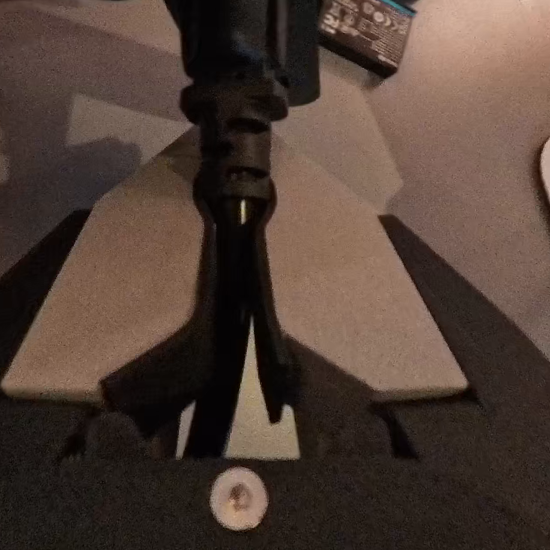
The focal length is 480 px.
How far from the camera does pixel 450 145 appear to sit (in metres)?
0.259

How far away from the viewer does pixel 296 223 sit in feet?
0.308

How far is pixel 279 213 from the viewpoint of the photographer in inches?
3.77

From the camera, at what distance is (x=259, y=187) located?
0.096m

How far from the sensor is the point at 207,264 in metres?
0.085

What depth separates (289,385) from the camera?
77mm

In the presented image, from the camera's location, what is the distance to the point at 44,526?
0.053 metres

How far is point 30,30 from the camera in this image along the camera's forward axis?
17.6cm

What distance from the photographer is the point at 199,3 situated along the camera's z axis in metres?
0.091

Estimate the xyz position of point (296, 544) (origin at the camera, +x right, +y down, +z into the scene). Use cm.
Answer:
(0.2, 2.4, 5.4)
